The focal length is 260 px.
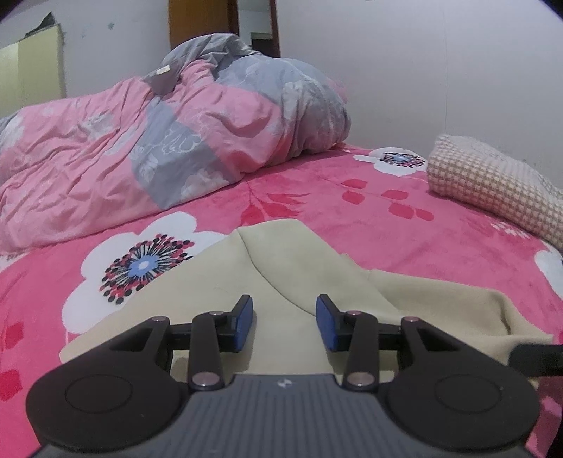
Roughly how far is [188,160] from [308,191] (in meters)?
0.219

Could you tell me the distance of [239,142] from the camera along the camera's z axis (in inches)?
18.68

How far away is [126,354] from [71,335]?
0.232m

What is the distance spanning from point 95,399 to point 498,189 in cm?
45.7

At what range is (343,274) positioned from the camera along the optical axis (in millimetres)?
156

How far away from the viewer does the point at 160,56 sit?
5.719 feet

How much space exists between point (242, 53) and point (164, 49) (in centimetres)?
184.1

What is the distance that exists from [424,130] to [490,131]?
36.7 cm

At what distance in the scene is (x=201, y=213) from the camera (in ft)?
1.329

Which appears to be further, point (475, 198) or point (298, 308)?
point (475, 198)

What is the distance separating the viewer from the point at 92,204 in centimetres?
36.4

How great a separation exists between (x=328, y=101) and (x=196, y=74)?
340 millimetres

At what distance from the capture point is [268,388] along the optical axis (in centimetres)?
5.6

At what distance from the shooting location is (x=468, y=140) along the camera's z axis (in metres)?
0.404

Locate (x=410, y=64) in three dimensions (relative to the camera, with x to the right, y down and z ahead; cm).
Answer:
(65.8, -90.5, 100.7)

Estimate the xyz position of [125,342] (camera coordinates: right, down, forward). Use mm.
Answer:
(-53, 35, 71)

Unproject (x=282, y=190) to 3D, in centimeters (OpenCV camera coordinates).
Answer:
(-0.1, -8.7, 45.9)

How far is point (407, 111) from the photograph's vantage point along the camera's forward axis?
1155mm

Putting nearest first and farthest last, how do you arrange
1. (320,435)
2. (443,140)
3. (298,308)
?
(320,435)
(298,308)
(443,140)

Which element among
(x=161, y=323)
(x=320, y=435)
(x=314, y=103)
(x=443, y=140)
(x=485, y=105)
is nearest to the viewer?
(x=320, y=435)

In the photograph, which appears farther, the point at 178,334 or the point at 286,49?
the point at 286,49

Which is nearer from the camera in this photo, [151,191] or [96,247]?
[96,247]

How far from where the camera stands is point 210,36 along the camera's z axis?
575mm
